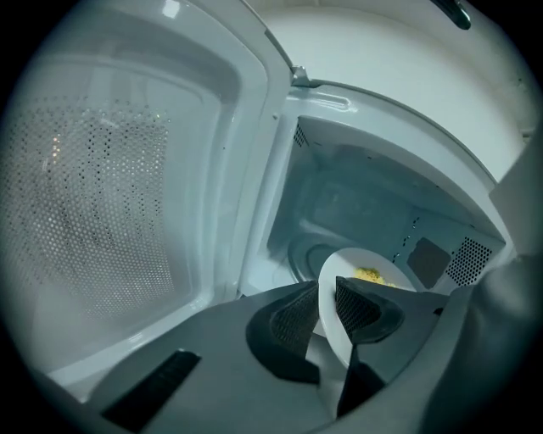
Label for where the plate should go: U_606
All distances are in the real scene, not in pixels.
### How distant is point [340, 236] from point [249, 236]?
As the crow flies, point [249, 236] to point [340, 236] is 32.7 cm.

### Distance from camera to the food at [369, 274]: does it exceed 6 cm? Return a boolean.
true

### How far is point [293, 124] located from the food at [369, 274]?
The direct distance between point [293, 124] and the food at [369, 274] works out to 17.9 cm.

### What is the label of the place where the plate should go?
The plate should go to U_606.

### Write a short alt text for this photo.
A robot gripper reaches toward a white plate with yellow food on it at an open white microwave.

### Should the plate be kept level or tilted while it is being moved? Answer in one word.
Level

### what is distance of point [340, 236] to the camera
From the look of it, point [340, 236] is 35.7 cm from the camera.

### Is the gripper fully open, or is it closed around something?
Closed on the plate's edge

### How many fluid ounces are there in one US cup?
There are 8 US fluid ounces in one US cup.

